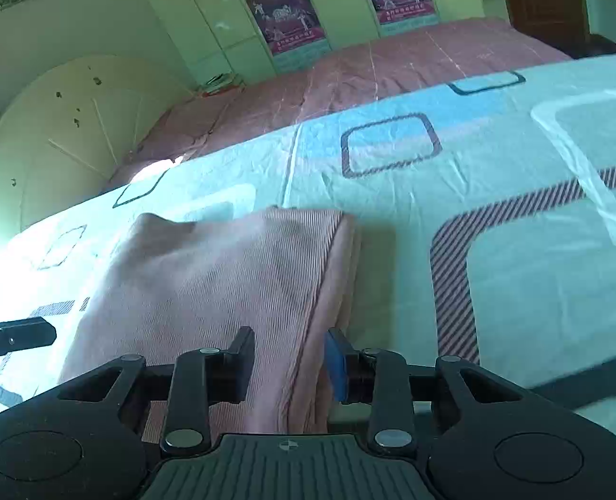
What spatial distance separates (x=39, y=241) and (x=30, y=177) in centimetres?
67.3

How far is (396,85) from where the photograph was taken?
1.021 m

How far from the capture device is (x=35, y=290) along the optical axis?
0.462m

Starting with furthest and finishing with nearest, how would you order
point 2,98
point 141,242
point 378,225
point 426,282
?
1. point 2,98
2. point 141,242
3. point 378,225
4. point 426,282

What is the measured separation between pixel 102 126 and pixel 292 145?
1432mm

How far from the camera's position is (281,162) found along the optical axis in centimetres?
42.0

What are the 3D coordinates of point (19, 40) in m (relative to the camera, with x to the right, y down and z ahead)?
(-1.257, -0.939, 0.963)

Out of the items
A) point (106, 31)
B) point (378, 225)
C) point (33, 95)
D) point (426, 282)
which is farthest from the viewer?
point (106, 31)

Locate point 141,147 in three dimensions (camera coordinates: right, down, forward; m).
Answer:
(-0.826, -0.513, 1.583)

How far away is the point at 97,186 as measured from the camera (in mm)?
1357

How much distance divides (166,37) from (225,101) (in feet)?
2.981

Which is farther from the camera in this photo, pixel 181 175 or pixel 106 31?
pixel 106 31

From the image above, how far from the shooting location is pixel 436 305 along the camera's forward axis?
220mm

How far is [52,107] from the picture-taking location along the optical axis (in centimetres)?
112.6

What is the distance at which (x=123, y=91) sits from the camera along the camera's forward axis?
1.560 meters

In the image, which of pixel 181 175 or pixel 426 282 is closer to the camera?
pixel 426 282

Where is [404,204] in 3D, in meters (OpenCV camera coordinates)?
(0.082, -0.039, 0.294)

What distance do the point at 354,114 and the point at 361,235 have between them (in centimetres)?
23.3

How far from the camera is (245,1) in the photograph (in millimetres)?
1875

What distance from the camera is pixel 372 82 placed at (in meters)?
1.115

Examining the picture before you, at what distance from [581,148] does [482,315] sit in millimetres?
203

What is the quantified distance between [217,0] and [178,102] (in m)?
0.766

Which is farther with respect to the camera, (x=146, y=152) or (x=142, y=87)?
(x=142, y=87)
